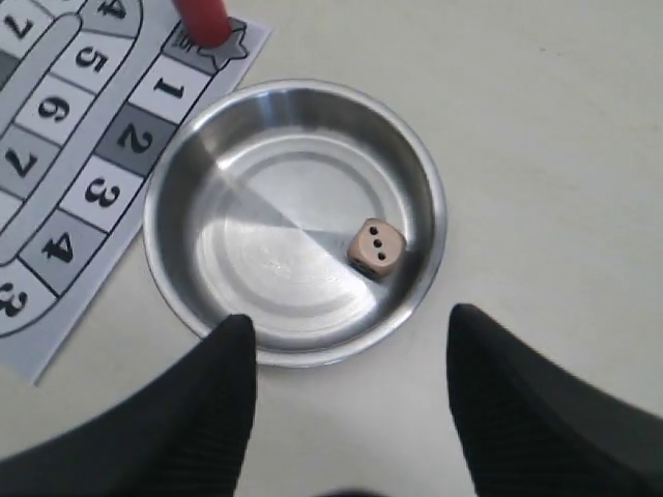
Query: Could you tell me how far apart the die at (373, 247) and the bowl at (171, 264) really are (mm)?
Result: 122mm
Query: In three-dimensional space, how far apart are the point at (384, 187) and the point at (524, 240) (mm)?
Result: 100mm
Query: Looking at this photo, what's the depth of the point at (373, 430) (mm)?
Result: 306mm
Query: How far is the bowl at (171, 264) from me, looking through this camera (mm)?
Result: 308mm
